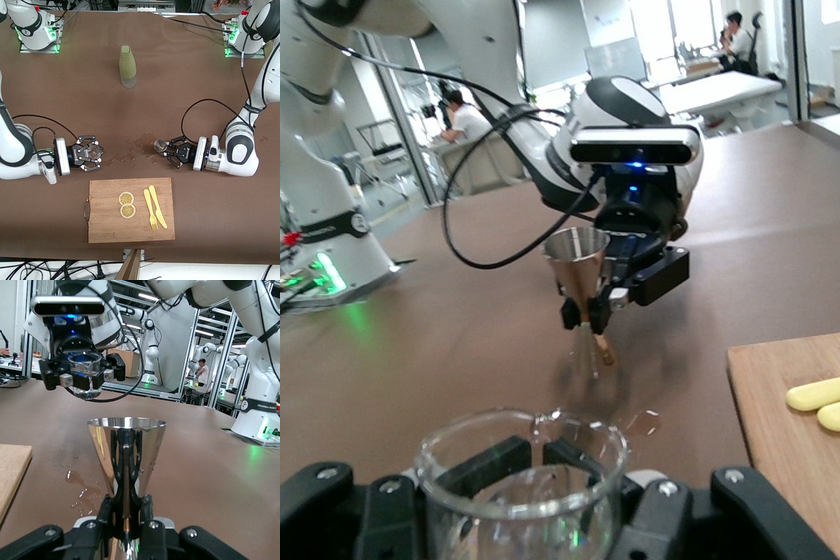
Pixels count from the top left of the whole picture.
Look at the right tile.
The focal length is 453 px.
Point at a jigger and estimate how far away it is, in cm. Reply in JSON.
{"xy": [579, 263], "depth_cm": 32.6}
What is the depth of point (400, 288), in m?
0.839
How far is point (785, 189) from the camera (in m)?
0.775
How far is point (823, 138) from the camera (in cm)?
102.3
